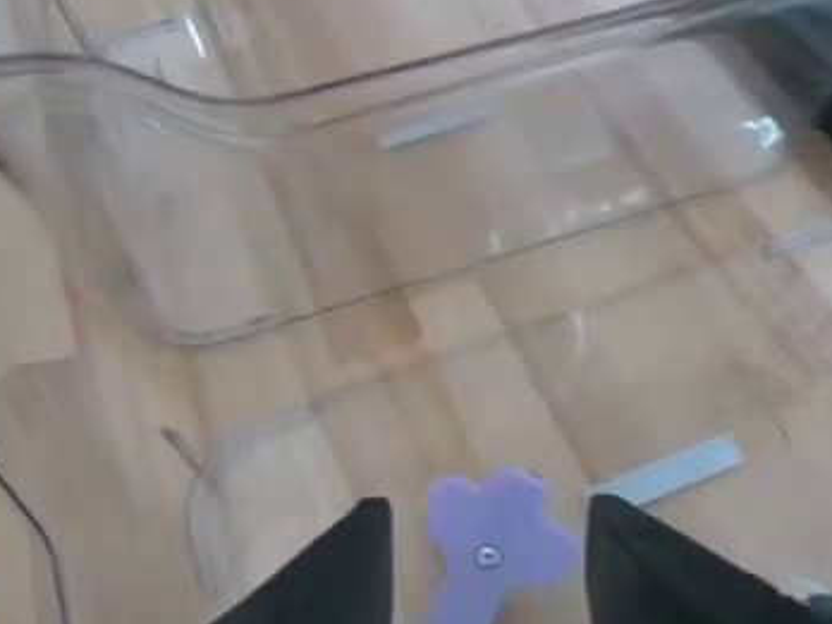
Is the robot's tool lined up with the purple staple remover at (484, 567), allowing 30 mm of error?
=> Nope.
What's the distance to the purple staple remover at (484, 567) from the camera position, in mm? No need to be exact.
=> 177
